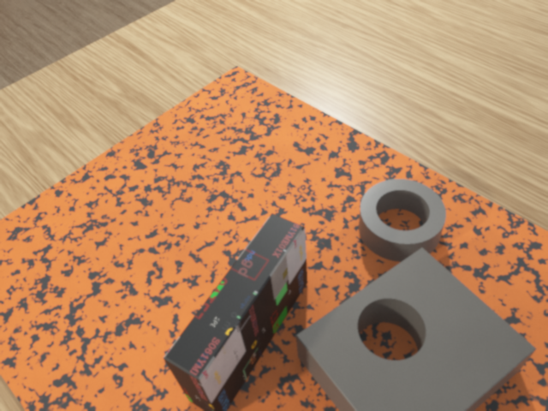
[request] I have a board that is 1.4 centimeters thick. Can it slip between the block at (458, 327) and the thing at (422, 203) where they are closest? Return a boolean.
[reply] False
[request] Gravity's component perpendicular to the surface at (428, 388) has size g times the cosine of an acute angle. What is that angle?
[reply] Roughly 0°.
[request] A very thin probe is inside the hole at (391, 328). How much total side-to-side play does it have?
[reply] Roughly 3.3 centimeters.
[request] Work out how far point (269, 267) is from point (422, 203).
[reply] Roughly 12.2 centimeters.
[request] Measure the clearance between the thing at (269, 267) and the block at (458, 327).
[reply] Roughly 1.7 centimeters.
